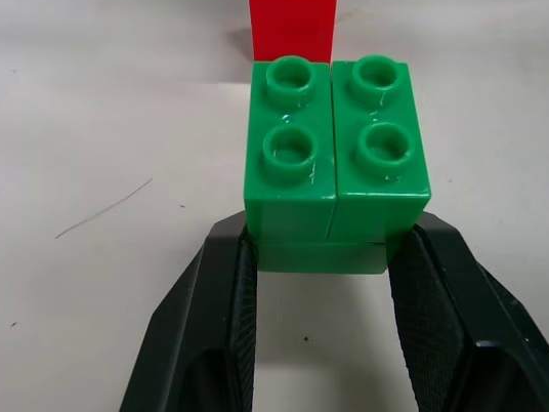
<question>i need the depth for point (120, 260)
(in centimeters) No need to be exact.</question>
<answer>12 cm.</answer>
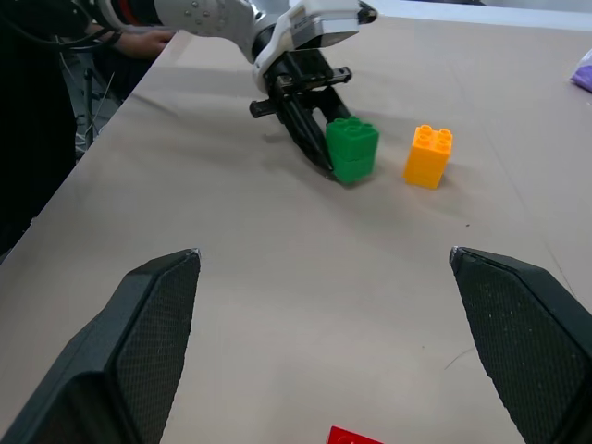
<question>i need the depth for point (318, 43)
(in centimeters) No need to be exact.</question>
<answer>30 cm.</answer>
